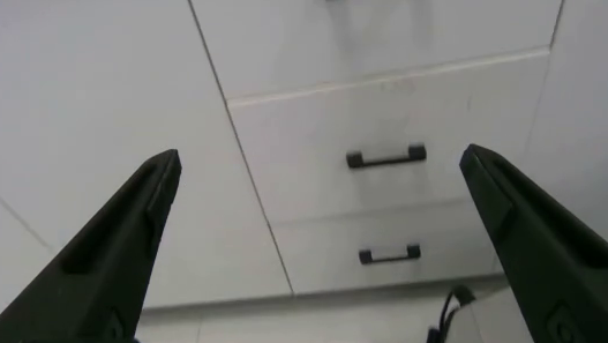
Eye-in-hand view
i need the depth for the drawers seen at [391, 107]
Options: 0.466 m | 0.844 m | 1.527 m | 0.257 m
0.466 m

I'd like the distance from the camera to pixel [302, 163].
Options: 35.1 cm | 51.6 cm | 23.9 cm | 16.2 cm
51.6 cm

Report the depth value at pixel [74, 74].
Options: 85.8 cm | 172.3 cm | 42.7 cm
42.7 cm

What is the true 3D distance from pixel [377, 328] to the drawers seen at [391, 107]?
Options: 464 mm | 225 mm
464 mm

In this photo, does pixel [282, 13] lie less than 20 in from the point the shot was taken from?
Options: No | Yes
Yes

